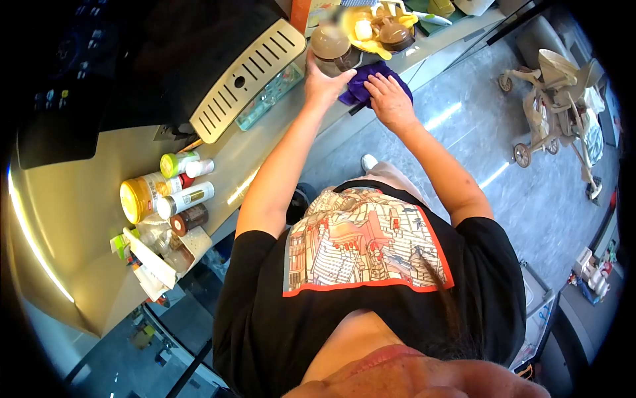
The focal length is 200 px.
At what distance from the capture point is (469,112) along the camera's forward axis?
0.973 meters

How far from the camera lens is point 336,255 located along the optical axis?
0.817ft

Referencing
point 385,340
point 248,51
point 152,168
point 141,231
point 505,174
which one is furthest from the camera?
point 505,174

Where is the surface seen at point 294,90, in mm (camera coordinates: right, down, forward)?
(-62, -284, 450)

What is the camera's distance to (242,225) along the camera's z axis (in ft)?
1.053

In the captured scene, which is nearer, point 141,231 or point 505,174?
point 141,231

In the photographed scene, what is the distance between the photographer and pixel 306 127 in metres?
0.355

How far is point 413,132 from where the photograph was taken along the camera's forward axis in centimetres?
37.3

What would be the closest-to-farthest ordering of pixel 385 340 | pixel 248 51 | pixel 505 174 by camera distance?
pixel 385 340 → pixel 248 51 → pixel 505 174

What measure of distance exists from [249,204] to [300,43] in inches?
11.54

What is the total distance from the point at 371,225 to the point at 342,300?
0.375 ft

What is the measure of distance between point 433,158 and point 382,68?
246 millimetres

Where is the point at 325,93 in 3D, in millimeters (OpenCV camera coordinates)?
(11, -210, 344)

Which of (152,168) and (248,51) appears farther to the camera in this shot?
(152,168)

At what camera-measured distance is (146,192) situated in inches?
15.84

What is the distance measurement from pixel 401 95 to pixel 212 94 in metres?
0.391

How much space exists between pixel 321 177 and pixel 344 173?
16.4cm

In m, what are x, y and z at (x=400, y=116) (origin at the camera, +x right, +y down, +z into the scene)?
(0.169, -0.183, 0.374)

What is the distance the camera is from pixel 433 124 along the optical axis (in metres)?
1.078

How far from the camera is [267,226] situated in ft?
1.056

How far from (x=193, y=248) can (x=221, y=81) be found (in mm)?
513

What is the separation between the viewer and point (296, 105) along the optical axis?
18.18 inches
